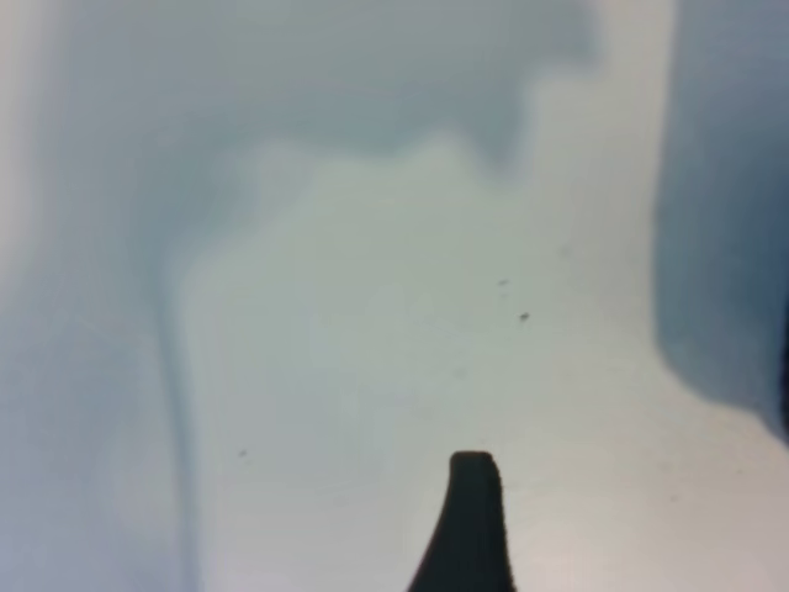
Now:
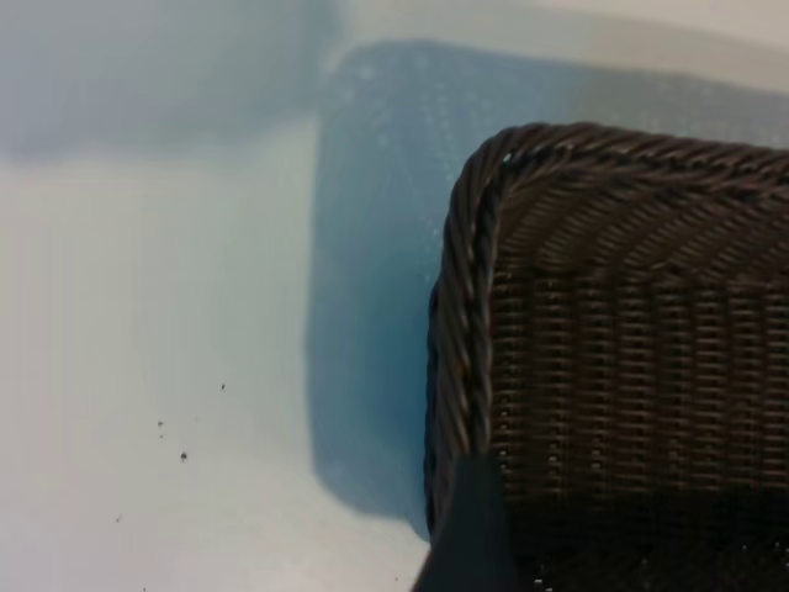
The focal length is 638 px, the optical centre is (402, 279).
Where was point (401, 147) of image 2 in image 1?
out of view
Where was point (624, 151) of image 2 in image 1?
out of view
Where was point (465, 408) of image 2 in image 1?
out of view
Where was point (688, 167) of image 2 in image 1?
out of view
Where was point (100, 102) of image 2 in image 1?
out of view
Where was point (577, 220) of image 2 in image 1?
out of view
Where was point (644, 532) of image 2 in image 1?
out of view
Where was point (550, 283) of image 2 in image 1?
out of view
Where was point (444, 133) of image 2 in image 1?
out of view
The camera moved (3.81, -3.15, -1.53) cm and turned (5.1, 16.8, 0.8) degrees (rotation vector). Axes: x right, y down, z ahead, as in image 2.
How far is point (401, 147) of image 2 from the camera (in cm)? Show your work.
Same point in image 1: out of view, so can't triangulate
Depth by eye ≈ 30.7 cm
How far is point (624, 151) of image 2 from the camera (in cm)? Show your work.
Same point in image 1: out of view, so can't triangulate
Depth by eye ≈ 23.6 cm
